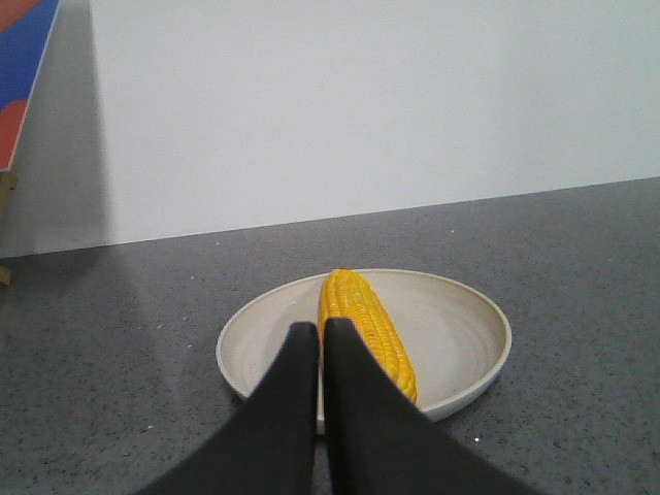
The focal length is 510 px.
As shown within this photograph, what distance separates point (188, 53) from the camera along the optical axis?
2.091 ft

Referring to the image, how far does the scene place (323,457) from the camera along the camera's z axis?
10.83 inches

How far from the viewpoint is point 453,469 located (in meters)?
0.061

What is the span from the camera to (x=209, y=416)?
0.307 meters

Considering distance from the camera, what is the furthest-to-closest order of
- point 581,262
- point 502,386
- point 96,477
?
point 581,262
point 502,386
point 96,477

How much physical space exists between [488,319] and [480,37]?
438mm

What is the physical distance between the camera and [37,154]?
65.8 cm

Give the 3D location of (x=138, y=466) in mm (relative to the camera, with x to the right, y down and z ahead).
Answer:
(-95, 129, 275)

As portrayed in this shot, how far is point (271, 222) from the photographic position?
70.2cm

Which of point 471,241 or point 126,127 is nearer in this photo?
point 471,241

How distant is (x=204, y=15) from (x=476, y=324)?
1.611 feet

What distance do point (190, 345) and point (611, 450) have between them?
0.281m

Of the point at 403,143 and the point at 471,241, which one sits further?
the point at 403,143

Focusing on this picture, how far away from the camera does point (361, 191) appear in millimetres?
699

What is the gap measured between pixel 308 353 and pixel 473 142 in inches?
25.45

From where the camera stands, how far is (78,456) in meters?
0.288

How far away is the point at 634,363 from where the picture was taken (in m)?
0.315

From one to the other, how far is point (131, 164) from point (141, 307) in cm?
26.4

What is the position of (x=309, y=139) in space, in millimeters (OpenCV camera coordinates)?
(-10, -114, 677)

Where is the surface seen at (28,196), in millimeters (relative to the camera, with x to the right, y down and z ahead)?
(-377, -38, 672)

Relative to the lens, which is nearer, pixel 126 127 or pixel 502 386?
pixel 502 386

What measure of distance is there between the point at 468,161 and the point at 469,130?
0.137 feet

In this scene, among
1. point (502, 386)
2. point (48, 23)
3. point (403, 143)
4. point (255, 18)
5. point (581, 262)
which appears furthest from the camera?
point (403, 143)
